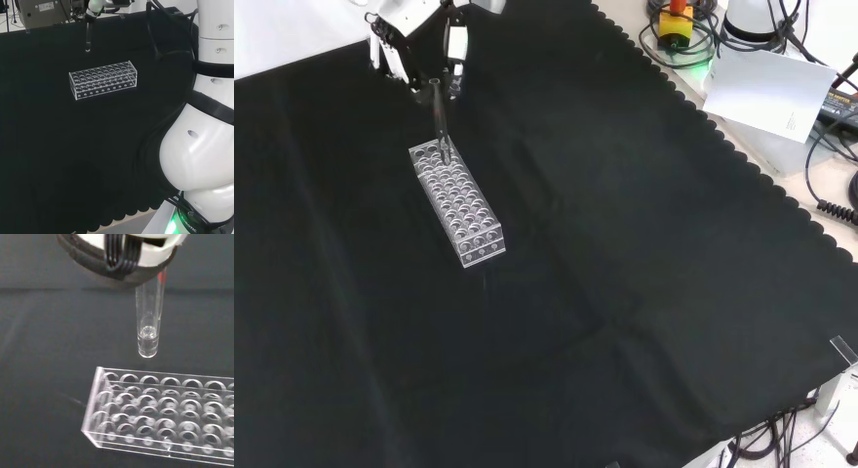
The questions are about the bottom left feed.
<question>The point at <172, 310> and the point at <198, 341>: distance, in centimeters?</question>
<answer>7 cm</answer>
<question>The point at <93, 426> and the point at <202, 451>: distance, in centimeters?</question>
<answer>14 cm</answer>
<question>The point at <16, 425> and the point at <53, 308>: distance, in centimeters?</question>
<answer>21 cm</answer>
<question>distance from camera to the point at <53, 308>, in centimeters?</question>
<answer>53 cm</answer>
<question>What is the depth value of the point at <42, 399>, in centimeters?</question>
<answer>44 cm</answer>
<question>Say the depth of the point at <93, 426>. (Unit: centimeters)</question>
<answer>35 cm</answer>
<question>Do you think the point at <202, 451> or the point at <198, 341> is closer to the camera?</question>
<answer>the point at <202, 451></answer>
